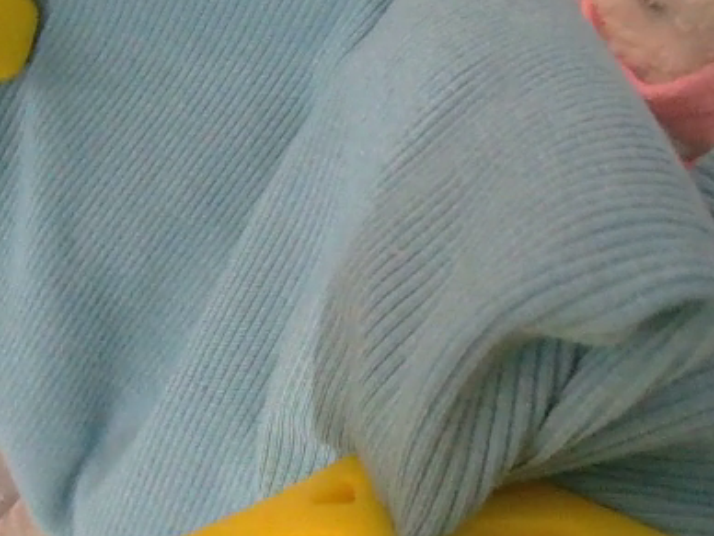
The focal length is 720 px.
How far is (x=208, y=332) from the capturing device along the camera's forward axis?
0.127 m

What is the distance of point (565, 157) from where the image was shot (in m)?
0.069

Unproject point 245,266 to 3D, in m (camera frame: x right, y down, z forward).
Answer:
(-0.019, 0.000, 0.123)

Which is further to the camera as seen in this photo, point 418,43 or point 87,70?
point 87,70

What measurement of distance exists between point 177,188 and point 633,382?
95mm

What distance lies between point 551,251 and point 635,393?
0.015 m

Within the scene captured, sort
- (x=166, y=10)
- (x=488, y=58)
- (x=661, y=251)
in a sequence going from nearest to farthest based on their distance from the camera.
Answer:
(x=661, y=251) → (x=488, y=58) → (x=166, y=10)

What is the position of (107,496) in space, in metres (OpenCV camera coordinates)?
(-0.047, 0.043, 0.143)

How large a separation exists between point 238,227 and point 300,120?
23mm

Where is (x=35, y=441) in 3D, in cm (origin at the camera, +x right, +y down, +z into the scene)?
(-6.5, 3.5, 15.2)

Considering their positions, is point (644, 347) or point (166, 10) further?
point (166, 10)

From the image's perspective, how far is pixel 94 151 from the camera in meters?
0.138

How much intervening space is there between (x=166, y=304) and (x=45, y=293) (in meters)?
0.025

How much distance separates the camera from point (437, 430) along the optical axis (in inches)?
2.54

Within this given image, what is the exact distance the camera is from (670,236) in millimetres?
61

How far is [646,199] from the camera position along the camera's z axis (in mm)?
63

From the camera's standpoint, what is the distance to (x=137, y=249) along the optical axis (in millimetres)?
139

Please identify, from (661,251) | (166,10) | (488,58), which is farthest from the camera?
(166,10)

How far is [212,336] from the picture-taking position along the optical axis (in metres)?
0.126

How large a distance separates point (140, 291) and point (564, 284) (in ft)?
0.326

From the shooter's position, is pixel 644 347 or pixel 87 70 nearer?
pixel 644 347

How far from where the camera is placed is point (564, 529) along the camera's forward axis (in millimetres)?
71

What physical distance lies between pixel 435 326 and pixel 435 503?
16 mm
